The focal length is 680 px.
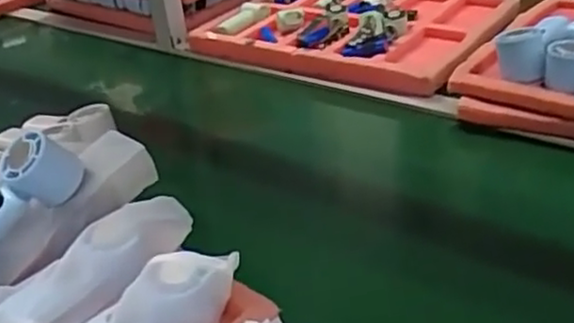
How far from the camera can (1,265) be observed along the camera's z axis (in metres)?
0.624

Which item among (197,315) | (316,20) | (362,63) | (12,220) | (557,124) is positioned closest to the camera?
(197,315)

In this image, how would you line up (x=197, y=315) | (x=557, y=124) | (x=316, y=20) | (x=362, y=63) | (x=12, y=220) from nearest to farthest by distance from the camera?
(x=197, y=315) → (x=12, y=220) → (x=557, y=124) → (x=362, y=63) → (x=316, y=20)

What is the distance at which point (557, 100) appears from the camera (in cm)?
74.2

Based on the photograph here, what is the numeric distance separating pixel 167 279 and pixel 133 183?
165 millimetres

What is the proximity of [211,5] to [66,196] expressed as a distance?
61.1cm

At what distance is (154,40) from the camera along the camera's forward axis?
1.172 m

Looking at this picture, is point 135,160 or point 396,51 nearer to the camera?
point 135,160

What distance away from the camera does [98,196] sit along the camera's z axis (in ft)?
2.170

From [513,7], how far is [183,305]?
0.730 m

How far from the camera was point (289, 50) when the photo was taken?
3.271 feet

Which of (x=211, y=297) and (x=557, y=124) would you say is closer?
(x=211, y=297)

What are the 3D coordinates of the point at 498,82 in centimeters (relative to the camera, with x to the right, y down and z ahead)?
(24.9, -9.4, 80.8)

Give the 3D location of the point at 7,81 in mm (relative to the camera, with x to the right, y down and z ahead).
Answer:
(-574, -165, 1383)

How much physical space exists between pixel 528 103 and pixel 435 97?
142mm

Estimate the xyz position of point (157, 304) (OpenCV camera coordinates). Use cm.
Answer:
(-10.1, 11.1, 53.9)

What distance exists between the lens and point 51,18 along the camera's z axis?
1.361 metres

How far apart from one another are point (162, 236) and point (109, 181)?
0.091 metres

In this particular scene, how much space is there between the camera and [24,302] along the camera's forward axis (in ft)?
1.871

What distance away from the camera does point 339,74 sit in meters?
0.952

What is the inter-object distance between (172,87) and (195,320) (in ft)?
2.447

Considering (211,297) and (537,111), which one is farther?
(537,111)

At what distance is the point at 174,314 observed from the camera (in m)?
0.541
